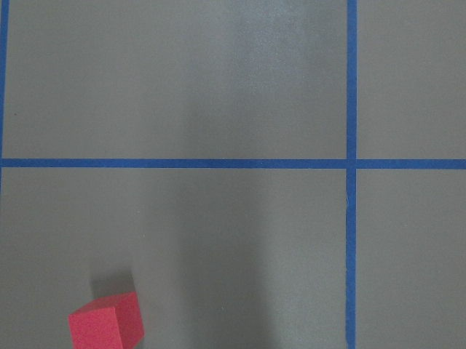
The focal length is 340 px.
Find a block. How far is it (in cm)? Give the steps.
Pixel: (107, 323)
Edge pixels: (71, 331), (140, 318)
Apparent span = sqrt((140 - 71)^2 + (331 - 318)^2) = 70 px
True span: about 6.8 cm
Depth = focal length * true span / apparent span = 340 * 6.8 / 70 = 33.0 cm
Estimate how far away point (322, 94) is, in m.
0.354
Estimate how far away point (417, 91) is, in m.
0.344
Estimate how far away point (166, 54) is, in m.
0.375
